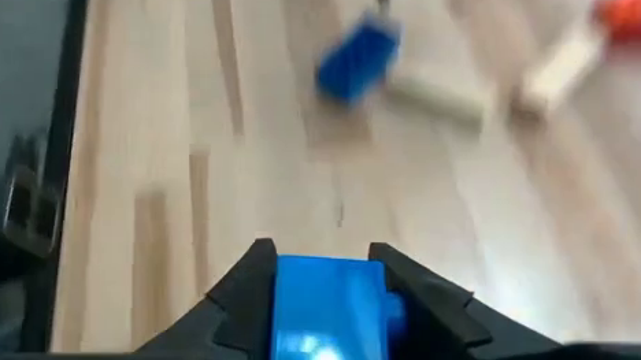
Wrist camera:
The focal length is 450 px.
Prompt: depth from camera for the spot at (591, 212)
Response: Approx. 27.9 centimeters.

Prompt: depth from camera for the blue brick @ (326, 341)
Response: Approx. 7.0 centimeters.

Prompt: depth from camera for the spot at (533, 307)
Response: Approx. 25.7 centimeters.

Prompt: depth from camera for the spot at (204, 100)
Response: Approx. 35.1 centimeters.

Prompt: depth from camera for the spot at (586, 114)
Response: Approx. 31.1 centimeters.

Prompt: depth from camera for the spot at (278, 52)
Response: Approx. 36.6 centimeters.

